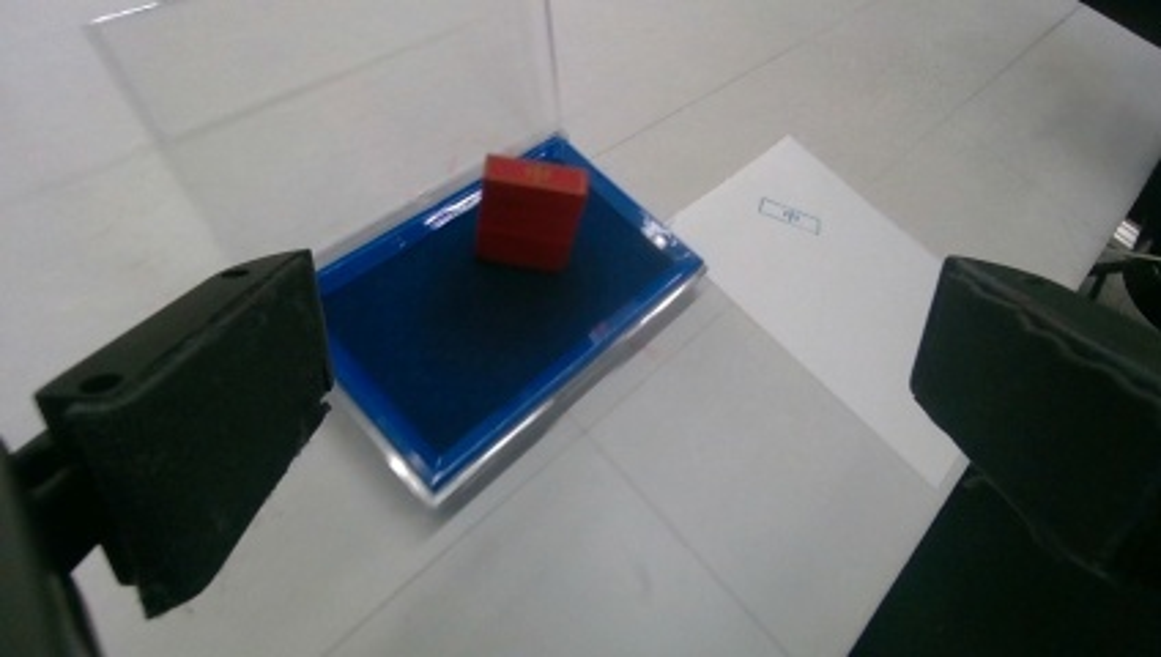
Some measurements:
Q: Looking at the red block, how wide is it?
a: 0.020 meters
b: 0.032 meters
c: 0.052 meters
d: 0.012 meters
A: b
